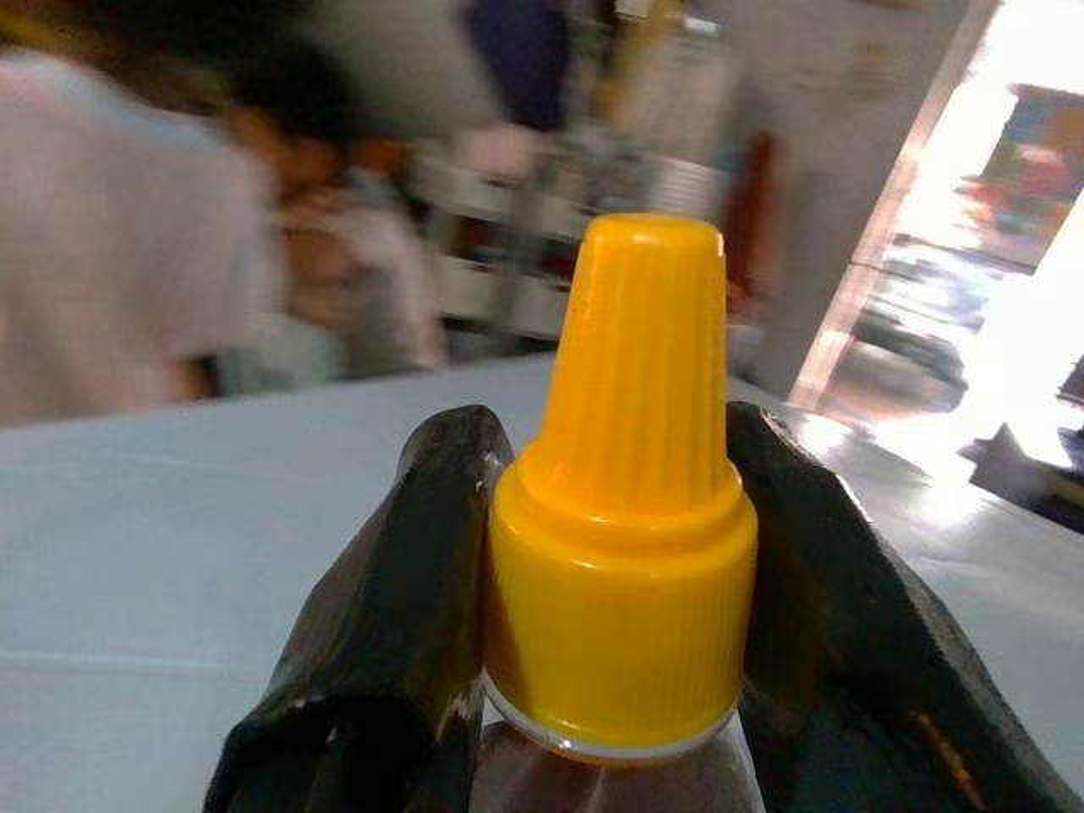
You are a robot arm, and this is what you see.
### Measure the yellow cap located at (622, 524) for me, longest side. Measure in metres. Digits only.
0.052

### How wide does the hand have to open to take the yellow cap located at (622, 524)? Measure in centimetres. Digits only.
2.4

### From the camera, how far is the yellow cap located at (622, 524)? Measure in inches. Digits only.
2.5

